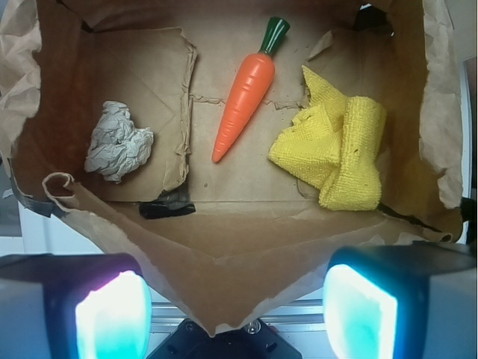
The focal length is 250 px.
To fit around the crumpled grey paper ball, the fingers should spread 49 millimetres.
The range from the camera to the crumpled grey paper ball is 197 millimetres.
